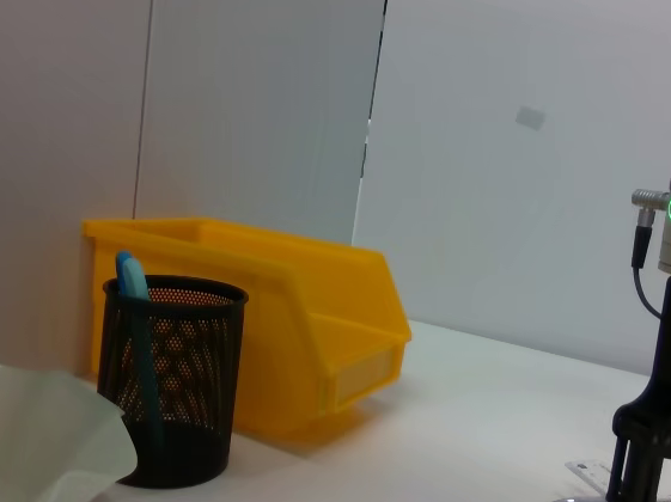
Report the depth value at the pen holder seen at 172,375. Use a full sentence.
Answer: The depth of the pen holder seen at 172,375 is 402 mm.
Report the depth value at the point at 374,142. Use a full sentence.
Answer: The depth of the point at 374,142 is 932 mm.
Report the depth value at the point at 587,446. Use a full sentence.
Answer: The depth of the point at 587,446 is 559 mm.
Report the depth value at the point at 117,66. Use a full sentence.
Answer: The depth of the point at 117,66 is 544 mm.
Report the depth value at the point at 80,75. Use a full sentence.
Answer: The depth of the point at 80,75 is 515 mm.
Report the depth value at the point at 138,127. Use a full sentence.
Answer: The depth of the point at 138,127 is 574 mm.
